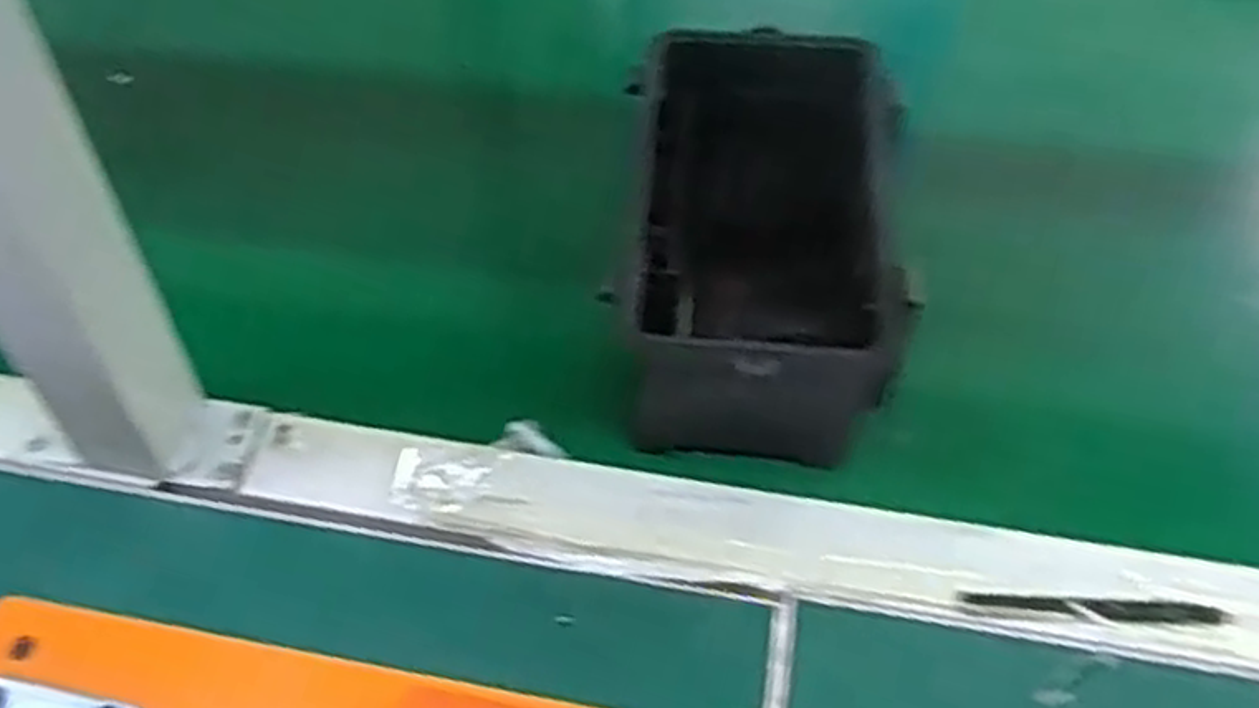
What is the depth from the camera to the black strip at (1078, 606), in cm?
41.5
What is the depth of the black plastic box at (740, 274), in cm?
47.9
